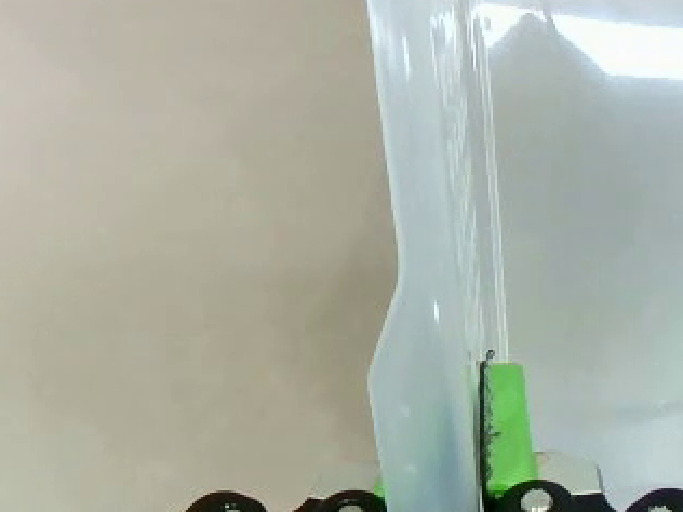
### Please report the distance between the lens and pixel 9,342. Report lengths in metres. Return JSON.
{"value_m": 0.237}

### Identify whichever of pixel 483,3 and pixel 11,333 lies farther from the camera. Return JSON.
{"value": "pixel 11,333"}

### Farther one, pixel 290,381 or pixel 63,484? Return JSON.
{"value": "pixel 63,484"}

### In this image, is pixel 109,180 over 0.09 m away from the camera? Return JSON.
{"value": true}

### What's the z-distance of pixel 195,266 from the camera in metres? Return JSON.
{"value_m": 0.213}

